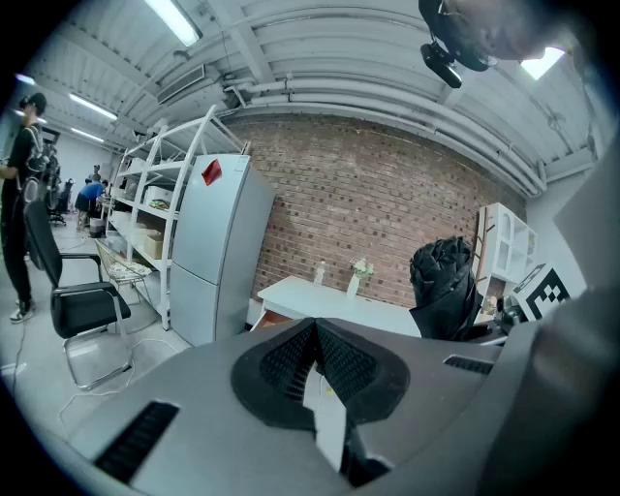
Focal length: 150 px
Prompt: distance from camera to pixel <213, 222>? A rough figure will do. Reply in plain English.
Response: Its depth is about 805 millimetres.

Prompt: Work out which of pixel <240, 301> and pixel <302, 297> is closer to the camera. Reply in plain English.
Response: Pixel <302, 297>, I think.

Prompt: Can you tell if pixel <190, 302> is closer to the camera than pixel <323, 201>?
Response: Yes.

